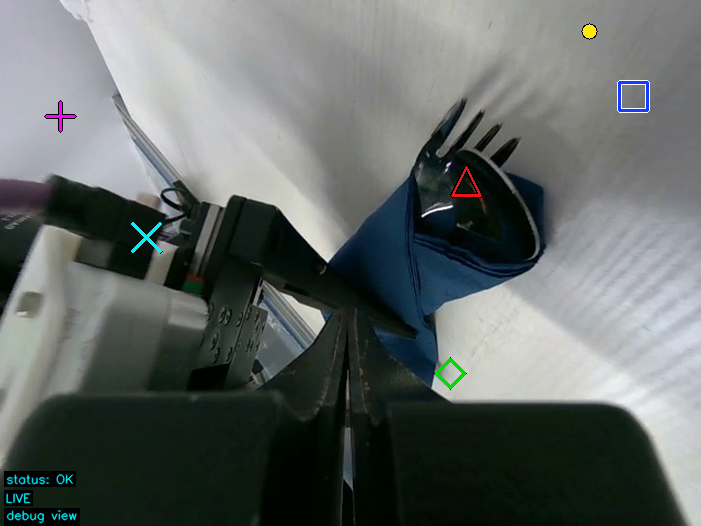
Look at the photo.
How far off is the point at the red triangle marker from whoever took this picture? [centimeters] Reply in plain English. Roughly 12.7 cm.
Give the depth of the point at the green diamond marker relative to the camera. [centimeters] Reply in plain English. Depth: 23.3 cm.
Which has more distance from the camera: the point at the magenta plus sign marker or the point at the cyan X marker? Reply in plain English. The point at the magenta plus sign marker is further.
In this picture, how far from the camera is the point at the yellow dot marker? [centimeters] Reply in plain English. Roughly 9.1 cm.
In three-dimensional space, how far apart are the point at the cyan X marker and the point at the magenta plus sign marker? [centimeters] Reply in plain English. My estimate is 68.5 cm.
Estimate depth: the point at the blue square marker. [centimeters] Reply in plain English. Its depth is about 9.1 cm.
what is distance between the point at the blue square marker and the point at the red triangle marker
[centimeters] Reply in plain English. It comes to 4.6 cm.
